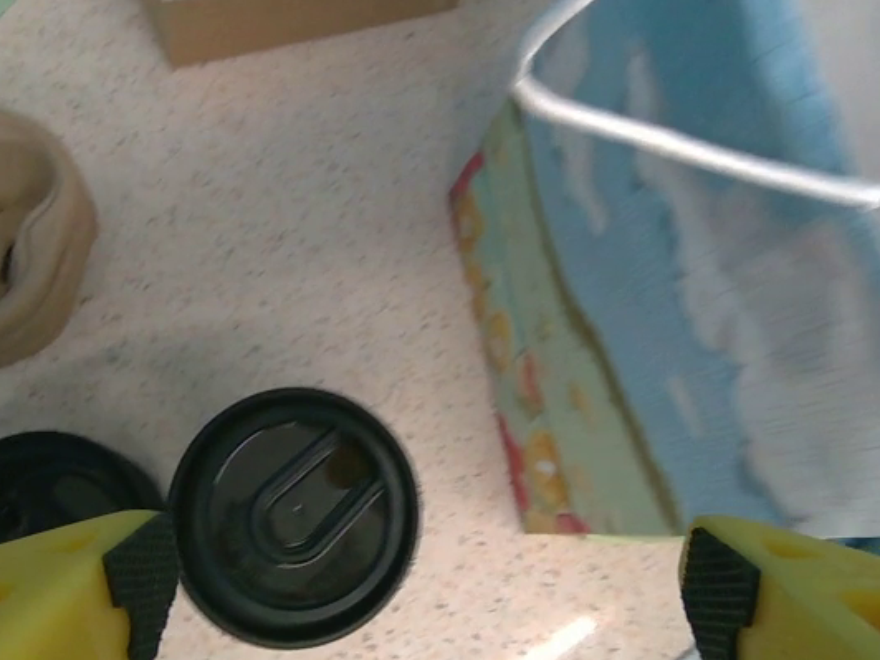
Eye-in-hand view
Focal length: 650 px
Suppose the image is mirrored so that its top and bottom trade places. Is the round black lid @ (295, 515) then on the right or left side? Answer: left
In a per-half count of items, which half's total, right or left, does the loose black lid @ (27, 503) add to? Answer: left
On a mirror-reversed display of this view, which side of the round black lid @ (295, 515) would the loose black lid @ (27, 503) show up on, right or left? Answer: right
